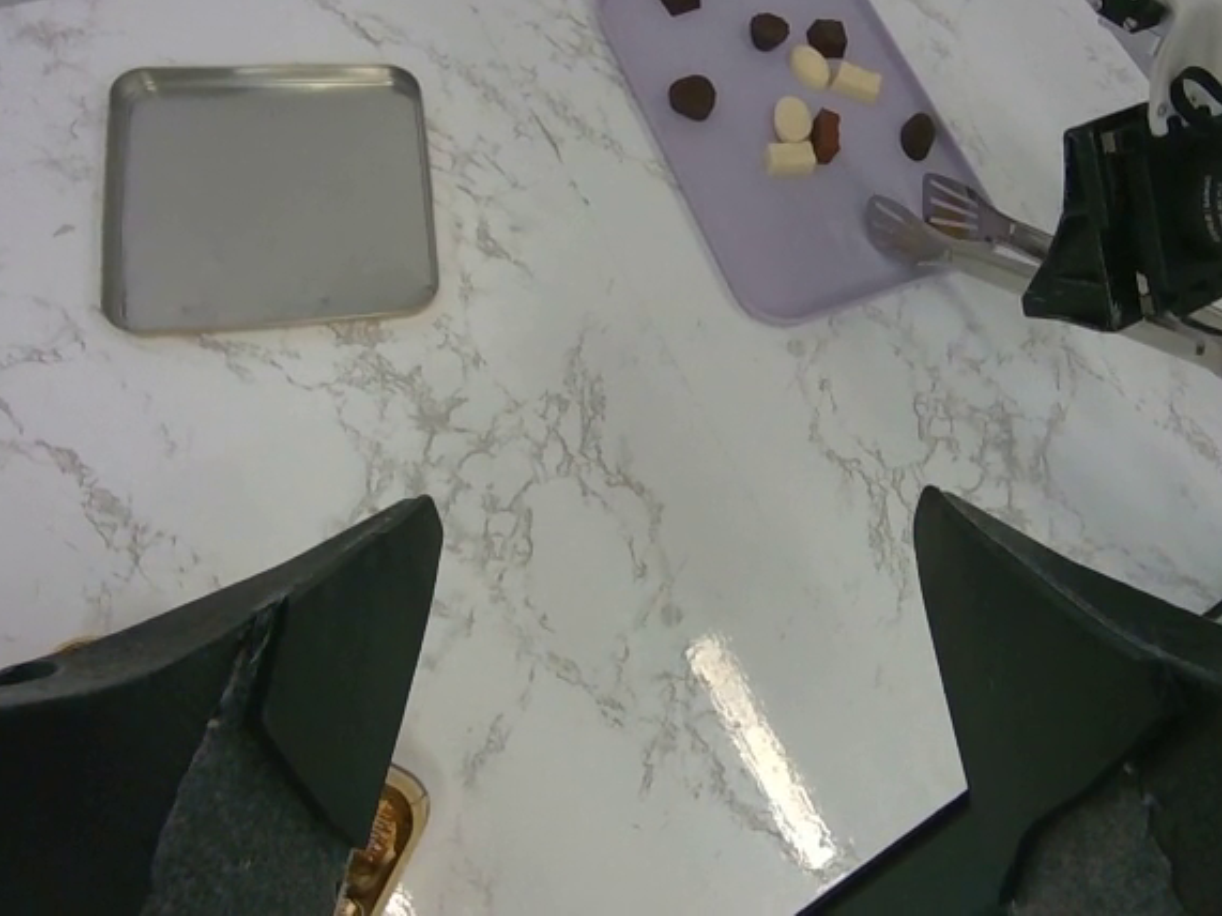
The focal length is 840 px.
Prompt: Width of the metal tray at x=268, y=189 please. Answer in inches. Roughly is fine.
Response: 7

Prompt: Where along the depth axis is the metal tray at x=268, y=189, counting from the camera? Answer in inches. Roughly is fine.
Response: 21

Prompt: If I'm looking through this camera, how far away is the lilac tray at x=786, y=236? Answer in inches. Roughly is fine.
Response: 23

